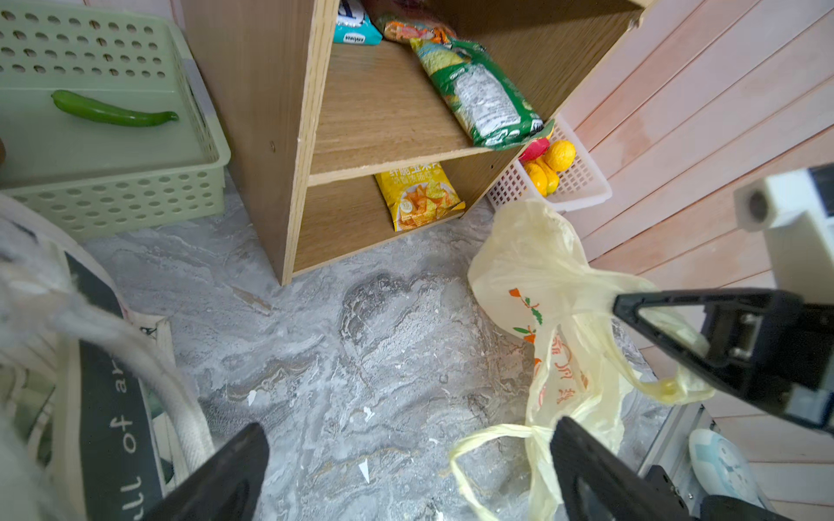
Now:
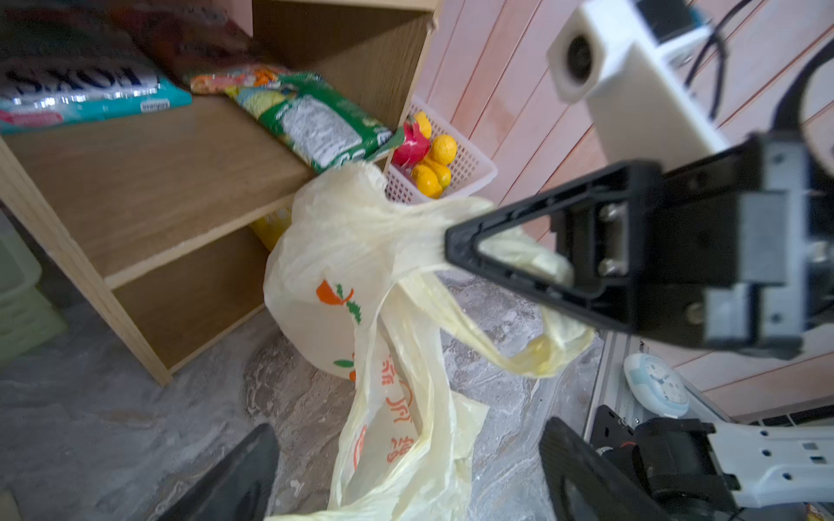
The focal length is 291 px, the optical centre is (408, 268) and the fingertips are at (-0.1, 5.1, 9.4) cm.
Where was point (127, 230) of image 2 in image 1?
[326, 141]
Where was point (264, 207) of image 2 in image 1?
[424, 157]
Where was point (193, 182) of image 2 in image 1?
[374, 115]
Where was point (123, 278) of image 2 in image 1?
[318, 180]
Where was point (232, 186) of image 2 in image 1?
[402, 129]
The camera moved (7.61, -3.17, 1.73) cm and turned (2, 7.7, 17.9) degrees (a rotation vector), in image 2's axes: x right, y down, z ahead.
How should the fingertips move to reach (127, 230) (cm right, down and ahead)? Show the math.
Same point in image 1: (326, 141)
Lens distortion: small
Without the rotation = (326, 141) rotated by (-2, -7.7, -17.9) degrees = (248, 185)
Shift in x = 248 − 127 = 121 px
Pixels from centre = 248 − 408 = -160 px
Depth = (focal length × move right − pixels from centre × move ahead) / shift = (291 × 7.61 − (-160) × 1.73) / 121 = (2214.51 − (-276.8)) / 121 = 2491.31 / 121 = 20.6 cm
Right of the camera = (x − centre x) × depth / focal length = (127 − 408) × 20.6 / 291 = -19.9 cm
Down from the camera = (y − centre y) × depth / focal length = (230 − 268) × 20.6 / 291 = -2.7 cm
Offset = (right, down, depth) − fingertips = (-19.9, -2.7, 20.6) − (-0.1, 5.1, 9.4) = (-19.8, -7.8, 11.2) cm
Between the fingers? no
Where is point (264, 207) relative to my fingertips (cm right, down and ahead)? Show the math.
Same point in image 1: (424, 157)
Lens distortion: small
Without the rotation = (424, 157) rotated by (-2, -7.7, -17.9) degrees = (352, 174)
Shift in x = 352 − 264 = 88 px
Pixels from centre = 352 − 408 = -56 px
Depth = (focal length × move right − pixels from centre × move ahead) / shift = (291 × 7.61 − (-56) × 1.73) / 88 = (2214.51 − (-96.88)) / 88 = 2311.39 / 88 = 26.3 cm
Right of the camera ≈ -12.9 cm
Down from the camera ≈ -5.2 cm
Offset = (right, down, depth) − fingertips = (-12.9, -5.2, 26.3) − (-0.1, 5.1, 9.4) = (-12.8, -10.3, 16.9) cm
Between the fingers? no
